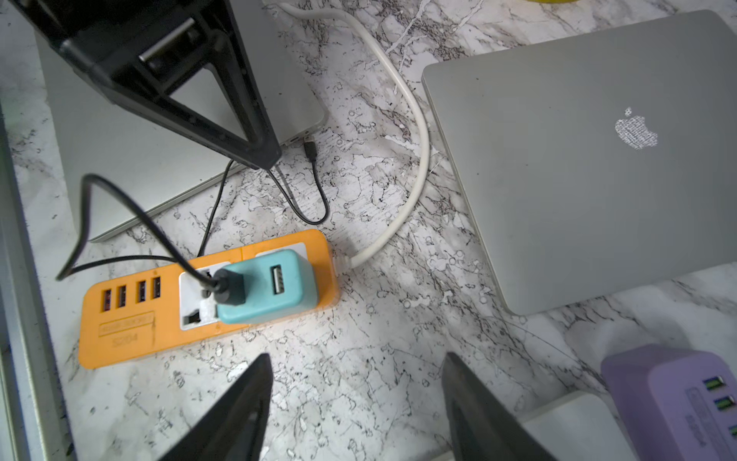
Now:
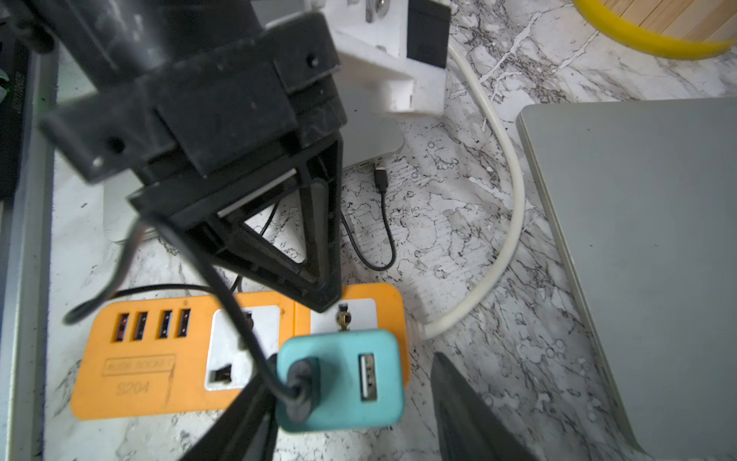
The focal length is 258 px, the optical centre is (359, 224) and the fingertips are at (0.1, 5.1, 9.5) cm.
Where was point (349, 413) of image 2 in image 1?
[266, 303]
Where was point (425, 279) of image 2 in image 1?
[354, 224]
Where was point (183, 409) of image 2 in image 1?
[168, 347]
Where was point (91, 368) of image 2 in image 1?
[89, 333]
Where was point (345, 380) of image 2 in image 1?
[262, 283]
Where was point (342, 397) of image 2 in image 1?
[260, 294]
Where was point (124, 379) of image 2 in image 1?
[116, 335]
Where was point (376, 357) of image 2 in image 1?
[282, 266]
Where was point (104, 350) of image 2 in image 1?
[96, 318]
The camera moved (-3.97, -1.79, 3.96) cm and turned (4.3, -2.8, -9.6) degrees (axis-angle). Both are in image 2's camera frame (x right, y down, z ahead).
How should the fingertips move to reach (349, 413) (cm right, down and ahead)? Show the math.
In image 1: (266, 303)
Lens distortion: small
With the camera's turn undone = (266, 303) rotated by (-4.3, 2.8, 9.6) degrees = (264, 307)
Shift in y = 307 − 413 = -106 px
Pixels from centre = 307 − 224 = 83 px
Depth = (focal length × move down − pixels from centre × move ahead) ÷ shift = (258 × (-1.79) − 83 × 3.96) ÷ (-106) = (-461.82 − 328.68) ÷ (-106) = -790.5 ÷ (-106) = 7.5 cm
Right of the camera ≈ -0.3 cm
Down from the camera ≈ 5.1 cm
From the fingertips = (right, down, depth) − fingertips = (-0.3, 5.1, 7.5) − (0.1, 5.1, 9.5) = (-0.4, 0.0, -2.0) cm
Would the fingertips close on that exact spot? yes
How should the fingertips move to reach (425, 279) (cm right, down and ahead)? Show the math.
In image 1: (354, 224)
Lens distortion: small
With the camera's turn undone = (354, 224) rotated by (-4.3, 2.8, 9.6) degrees = (365, 244)
Shift in x = 365 − 425 = -60 px
Pixels from centre = 365 − 359 = 6 px
Depth = (focal length × move right − pixels from centre × move ahead) ÷ shift = (258 × (-3.97) − 6 × 3.96) ÷ (-60) = (-1024.26 − 23.76) ÷ (-60) = -1048.02 ÷ (-60) = 17.5 cm
Right of the camera ≈ 4.5 cm
Down from the camera ≈ 3.4 cm
From the fingertips = (right, down, depth) − fingertips = (4.5, 3.4, 17.5) − (0.1, 5.1, 9.5) = (4.4, -1.7, 8.0) cm
Would the fingertips close on that exact spot? no
